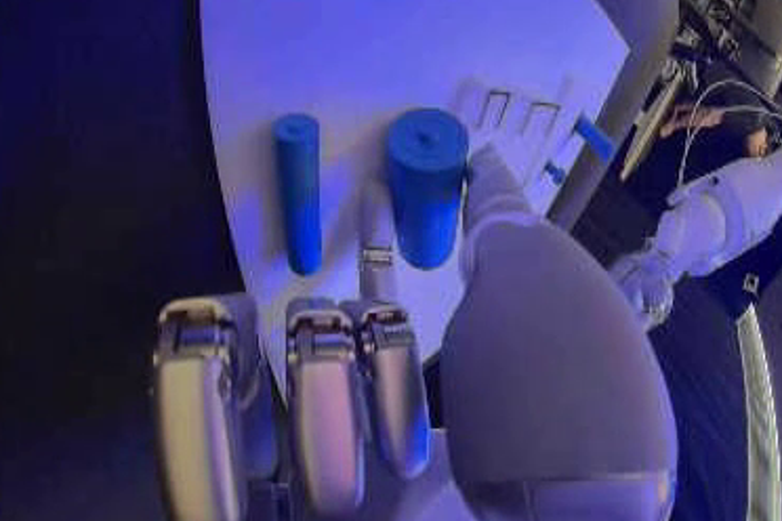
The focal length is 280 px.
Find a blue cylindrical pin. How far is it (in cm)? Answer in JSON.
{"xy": [297, 135], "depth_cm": 7.2}
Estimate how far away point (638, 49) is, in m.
0.28
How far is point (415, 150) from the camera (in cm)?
11.1
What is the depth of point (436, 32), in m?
0.10
